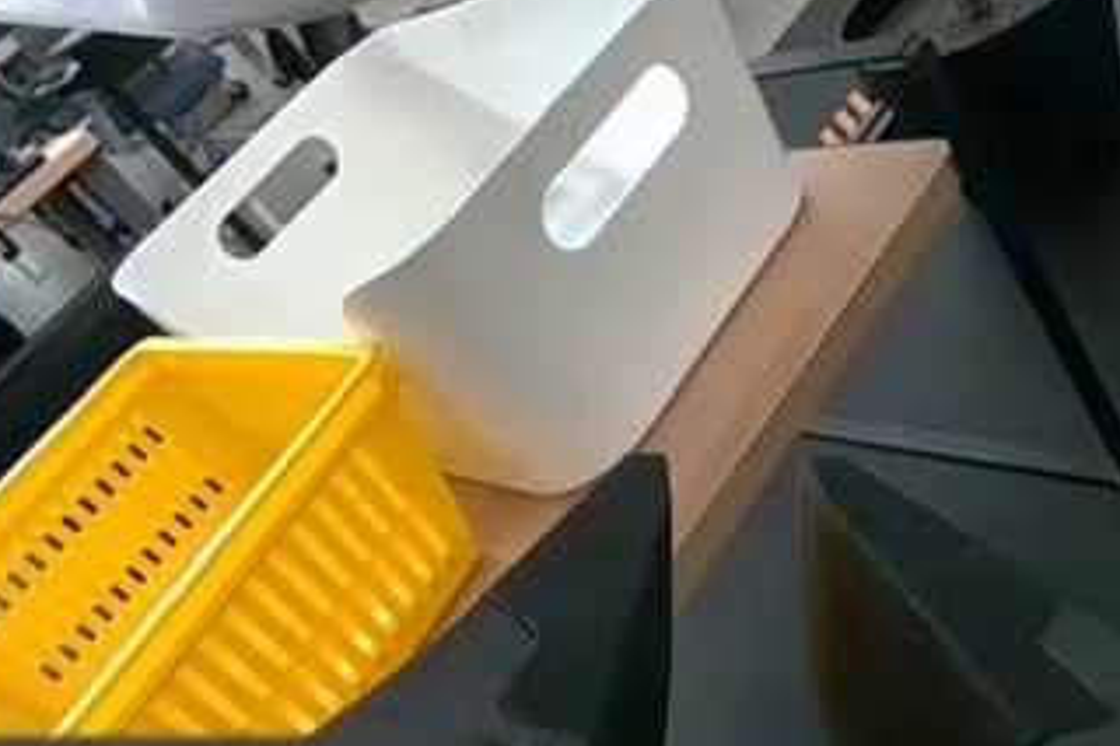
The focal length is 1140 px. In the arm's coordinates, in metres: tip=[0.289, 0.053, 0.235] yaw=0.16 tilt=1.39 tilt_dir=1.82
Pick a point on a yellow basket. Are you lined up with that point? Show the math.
Yellow basket: pixel (208, 562)
Going straight down, the gripper lands: below the image
Gap right in the image ~ -0.127 m
Gap up in the image ~ 0.083 m
Image right, in the arm's axes = (cos(yaw), sin(yaw)) = (cos(0.16), sin(0.16)) = (0.987, 0.159)
Image up, in the arm's axes = (-sin(yaw), cos(yaw)) = (-0.159, 0.987)
Move = gap right * image right + gap up * image up = -0.127 * (0.987, 0.159) + 0.083 * (-0.159, 0.987) = (-0.139, 0.062) m
Goal = tip + move = (0.289, 0.053) + (-0.139, 0.062) = (0.150, 0.115) m
Length of the move = sqrt((-0.139)**2 + 0.062**2) = 0.152 m
Lined up (within 0.02 m)? 0.152 >= 0.02, so no
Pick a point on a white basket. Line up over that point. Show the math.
White basket: pixel (589, 78)
Going straight down, the gripper lands: below the image
Gap right in the image ~ -0.025 m
Gap up in the image ~ 0.159 m
Image right, in the arm's axes = (cos(yaw), sin(yaw)) = (cos(0.16), sin(0.16)) = (0.987, 0.159)
Image up, in the arm's axes = (-sin(yaw), cos(yaw)) = (-0.159, 0.987)
Move = gap right * image right + gap up * image up = -0.025 * (0.987, 0.159) + 0.159 * (-0.159, 0.987) = (-0.050, 0.153) m
Goal = tip + move = (0.289, 0.053) + (-0.050, 0.153) = (0.239, 0.206) m
Length of the move = sqrt((-0.050)**2 + 0.153**2) = 0.161 m
Lined up before moving (within 0.02 m)? 0.161 >= 0.02, so no
